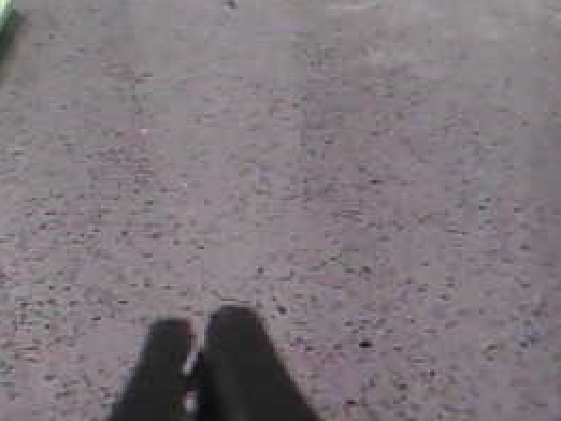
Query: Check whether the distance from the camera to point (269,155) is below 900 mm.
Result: yes
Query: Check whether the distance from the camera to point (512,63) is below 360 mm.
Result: no
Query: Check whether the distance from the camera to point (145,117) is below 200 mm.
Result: no
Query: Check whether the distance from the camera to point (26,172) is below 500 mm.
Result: yes
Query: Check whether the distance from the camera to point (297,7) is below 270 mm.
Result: no
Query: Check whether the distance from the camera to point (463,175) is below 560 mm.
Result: yes
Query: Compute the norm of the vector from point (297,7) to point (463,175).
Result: 201 mm
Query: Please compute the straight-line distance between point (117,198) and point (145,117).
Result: 69 mm
